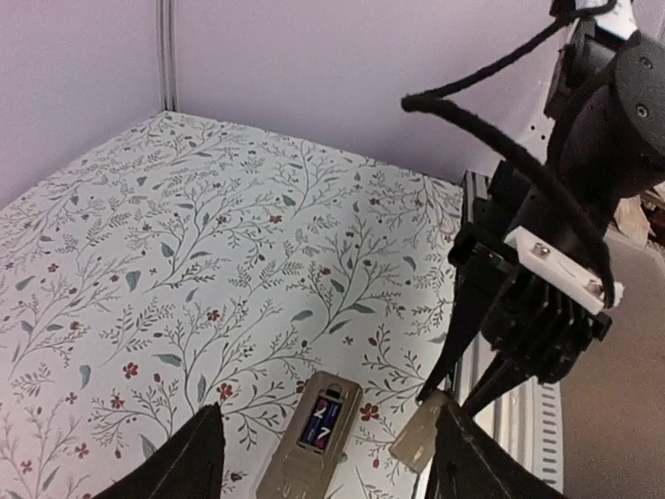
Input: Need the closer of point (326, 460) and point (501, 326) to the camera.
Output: point (501, 326)
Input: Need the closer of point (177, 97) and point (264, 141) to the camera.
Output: point (264, 141)
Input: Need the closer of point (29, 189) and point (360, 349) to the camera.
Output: point (360, 349)
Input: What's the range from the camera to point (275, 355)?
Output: 13.0 inches
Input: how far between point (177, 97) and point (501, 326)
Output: 36.1 inches
